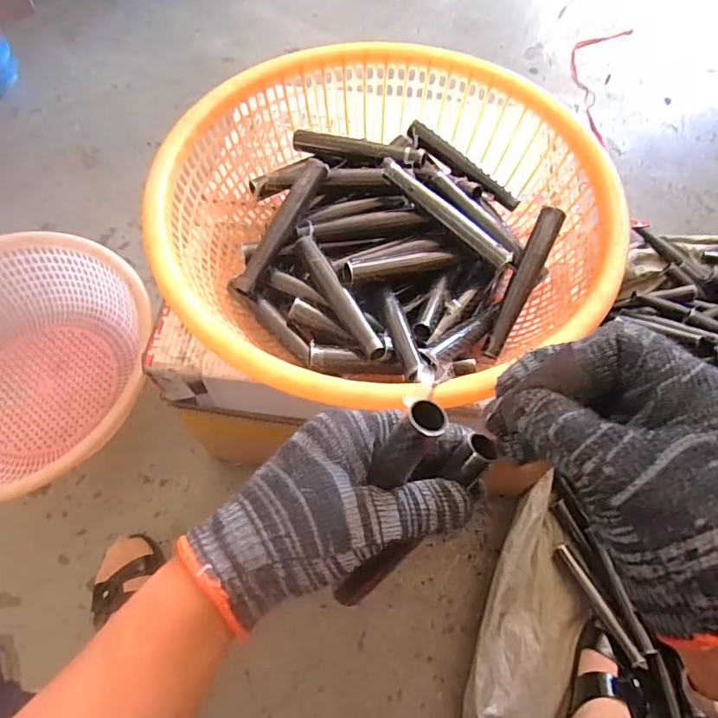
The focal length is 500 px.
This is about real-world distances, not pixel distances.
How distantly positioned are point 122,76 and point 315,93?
31.78 inches

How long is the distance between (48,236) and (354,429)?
0.741 m

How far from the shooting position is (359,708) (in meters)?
0.611

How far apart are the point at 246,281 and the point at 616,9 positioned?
1.352 m

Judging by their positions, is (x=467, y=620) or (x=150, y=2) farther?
(x=150, y=2)

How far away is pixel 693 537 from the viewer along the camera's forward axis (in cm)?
17.6

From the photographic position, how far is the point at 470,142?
565mm

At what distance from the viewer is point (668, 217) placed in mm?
963

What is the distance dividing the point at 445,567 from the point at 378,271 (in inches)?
17.34

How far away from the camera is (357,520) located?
0.213 m

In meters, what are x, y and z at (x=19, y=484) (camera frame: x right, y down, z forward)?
(-0.419, 0.154, 0.619)

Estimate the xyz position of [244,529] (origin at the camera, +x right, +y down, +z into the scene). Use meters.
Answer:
(-0.048, 0.072, 0.211)

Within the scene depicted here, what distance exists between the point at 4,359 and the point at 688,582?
37.20 inches

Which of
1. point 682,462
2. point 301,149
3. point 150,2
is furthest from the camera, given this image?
point 150,2

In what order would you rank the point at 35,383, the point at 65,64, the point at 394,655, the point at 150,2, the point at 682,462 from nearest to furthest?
the point at 682,462 → the point at 394,655 → the point at 35,383 → the point at 65,64 → the point at 150,2

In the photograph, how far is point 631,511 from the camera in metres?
0.185

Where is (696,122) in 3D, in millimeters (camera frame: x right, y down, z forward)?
(728, -510, 1082)

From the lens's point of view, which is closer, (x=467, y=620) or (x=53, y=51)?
(x=467, y=620)

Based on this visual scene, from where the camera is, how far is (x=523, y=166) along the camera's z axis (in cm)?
53.1

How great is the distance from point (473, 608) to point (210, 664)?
0.547 meters

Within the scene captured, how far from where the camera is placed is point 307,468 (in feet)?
0.727

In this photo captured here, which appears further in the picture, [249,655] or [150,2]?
[150,2]

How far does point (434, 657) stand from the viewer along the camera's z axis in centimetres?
64.0
